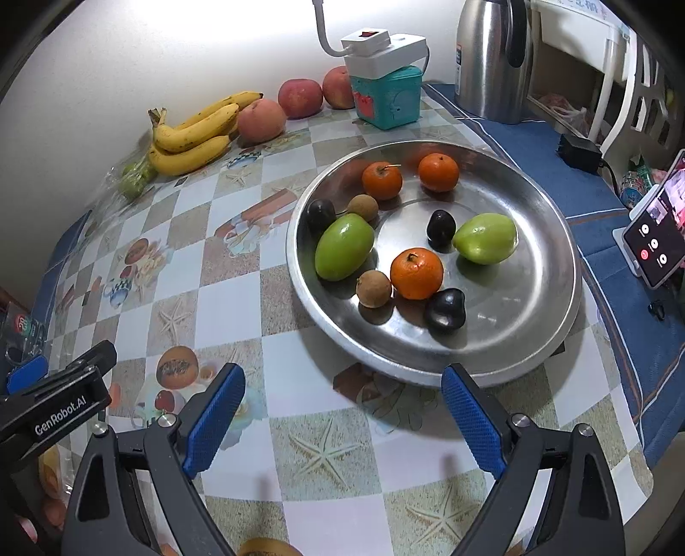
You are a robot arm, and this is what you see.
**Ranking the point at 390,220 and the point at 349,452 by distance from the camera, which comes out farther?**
point at 390,220

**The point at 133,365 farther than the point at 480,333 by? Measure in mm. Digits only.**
33

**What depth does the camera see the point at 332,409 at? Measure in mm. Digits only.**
160

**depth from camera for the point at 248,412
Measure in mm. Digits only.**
166

